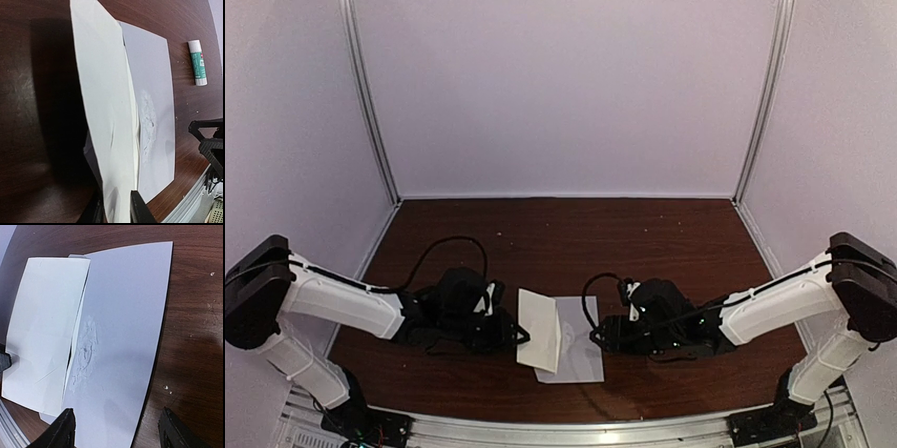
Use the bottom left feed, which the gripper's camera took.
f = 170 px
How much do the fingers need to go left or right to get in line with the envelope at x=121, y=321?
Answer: 0.005 metres to the right.
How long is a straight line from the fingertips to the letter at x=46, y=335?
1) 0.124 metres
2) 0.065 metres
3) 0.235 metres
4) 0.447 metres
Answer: 1)
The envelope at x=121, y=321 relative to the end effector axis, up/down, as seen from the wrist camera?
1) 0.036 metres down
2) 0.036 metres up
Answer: 2)
